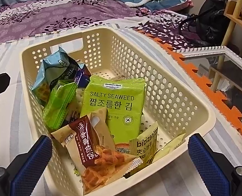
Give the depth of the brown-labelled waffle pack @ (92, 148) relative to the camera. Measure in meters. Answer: around 0.177 m
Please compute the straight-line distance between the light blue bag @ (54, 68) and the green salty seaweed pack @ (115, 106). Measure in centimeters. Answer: around 11.0 cm
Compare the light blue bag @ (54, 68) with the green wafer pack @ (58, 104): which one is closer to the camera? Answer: the green wafer pack
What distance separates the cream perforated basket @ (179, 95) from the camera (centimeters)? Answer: around 22.2 cm
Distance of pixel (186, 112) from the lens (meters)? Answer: around 0.219 m
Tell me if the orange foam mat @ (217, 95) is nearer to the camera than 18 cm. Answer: no
